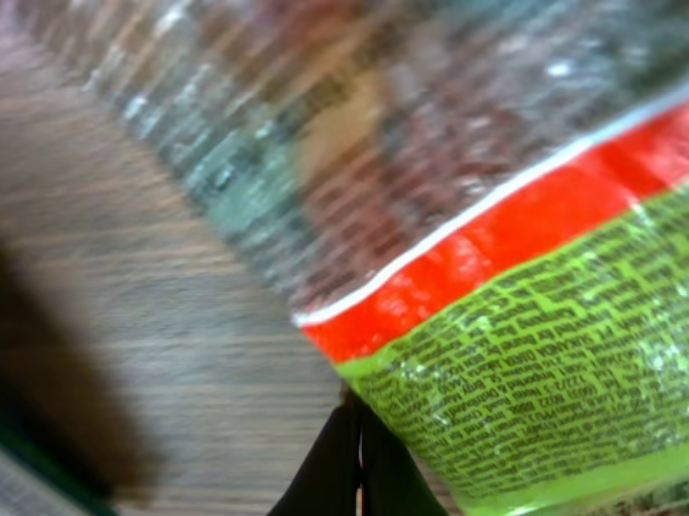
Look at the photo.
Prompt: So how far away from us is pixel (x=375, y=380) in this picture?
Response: ~8.7 cm

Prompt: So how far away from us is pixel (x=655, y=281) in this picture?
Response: ~7.1 cm

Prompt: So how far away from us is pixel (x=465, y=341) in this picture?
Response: ~8.0 cm

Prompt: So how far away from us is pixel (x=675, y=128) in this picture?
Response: ~6.2 cm

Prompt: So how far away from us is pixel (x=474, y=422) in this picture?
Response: ~8.7 cm

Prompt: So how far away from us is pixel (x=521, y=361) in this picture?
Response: ~8.0 cm

